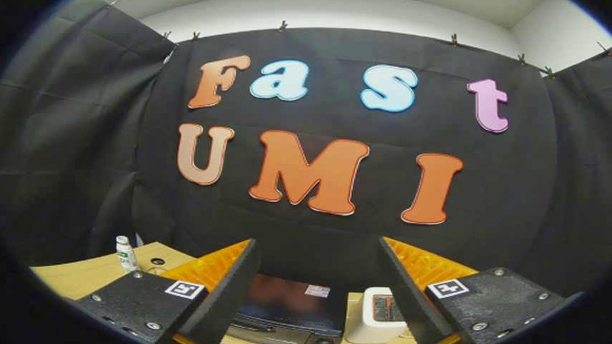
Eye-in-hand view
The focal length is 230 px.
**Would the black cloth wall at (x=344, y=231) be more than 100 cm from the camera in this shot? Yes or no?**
no

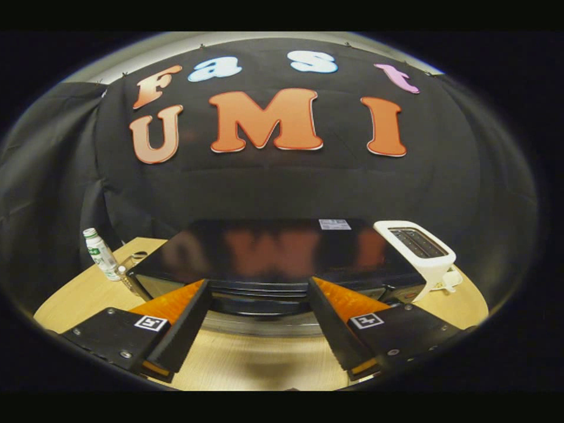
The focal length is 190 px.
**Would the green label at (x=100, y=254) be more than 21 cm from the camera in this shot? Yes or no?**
yes

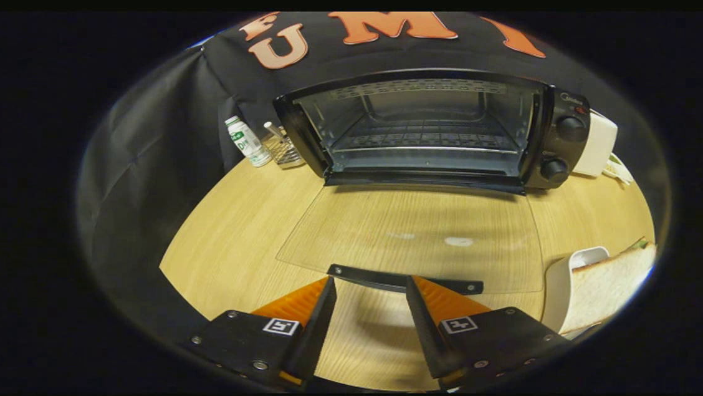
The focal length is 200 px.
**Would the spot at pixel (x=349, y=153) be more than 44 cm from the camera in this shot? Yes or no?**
no

